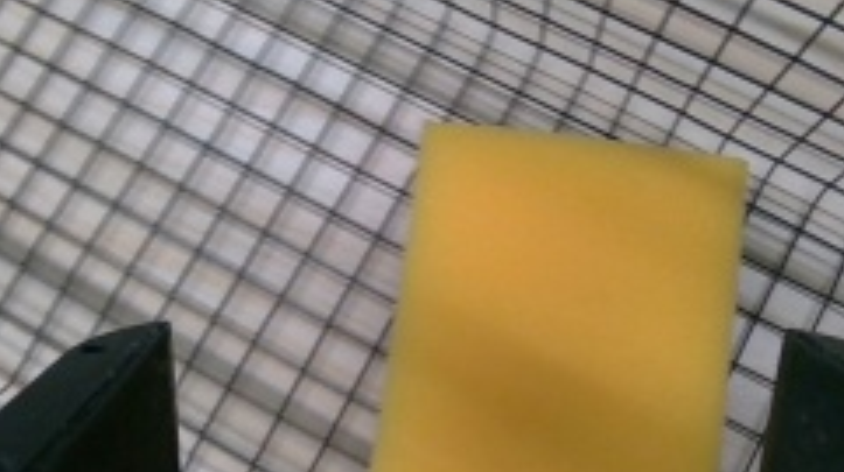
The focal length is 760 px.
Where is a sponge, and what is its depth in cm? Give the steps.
Location: (551, 403)
Opposite edges: (386, 379), (723, 426)
Size in pixels = √((723 − 386)² + (426 − 379)²) = 340 px
True size ≈ 6.5 cm
Depth = focal length × true size / size in pixels = 760 × 6.5 / 340 = 14.5 cm
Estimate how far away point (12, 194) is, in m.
0.208
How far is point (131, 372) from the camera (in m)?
0.082
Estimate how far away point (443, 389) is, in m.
0.149
